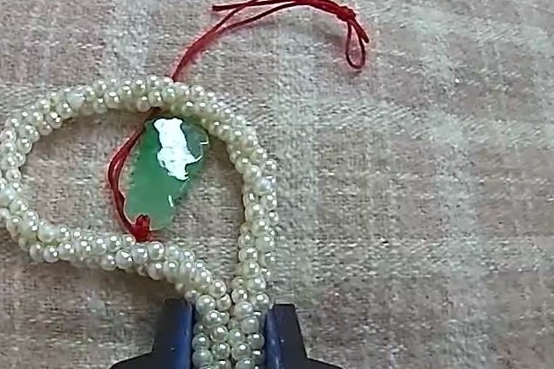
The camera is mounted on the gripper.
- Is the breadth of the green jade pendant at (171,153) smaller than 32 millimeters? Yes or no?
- yes
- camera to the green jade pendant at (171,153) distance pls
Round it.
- 13 centimeters
